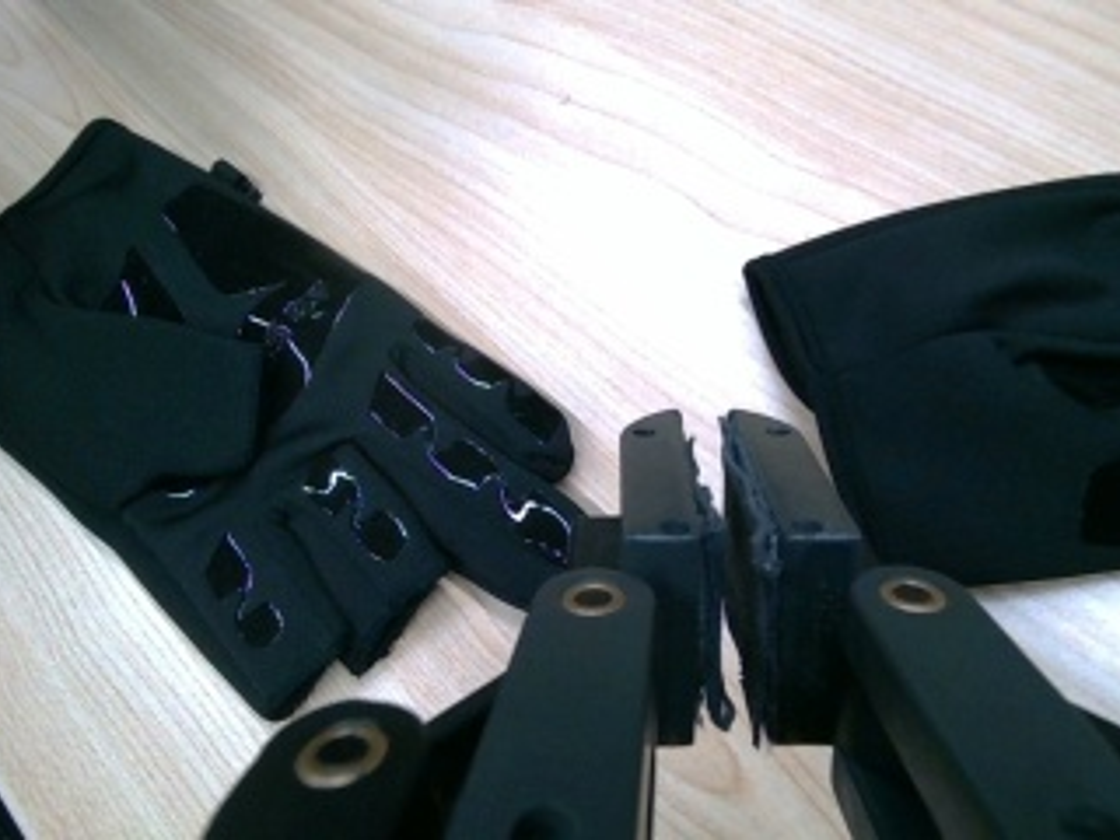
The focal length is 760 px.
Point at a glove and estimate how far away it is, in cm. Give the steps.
Location: (302, 456)
Opposite edges: (115, 548), (384, 287)
Size in pixels = sqrt((384 - 115)^2 + (548 - 287)^2) = 375 px
True size ≈ 9.4 cm
Distance = focal length * true size / size in pixels = 760 * 9.4 / 375 = 19.1 cm
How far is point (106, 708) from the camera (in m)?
0.18
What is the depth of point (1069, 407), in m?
0.17
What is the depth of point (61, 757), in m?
0.18
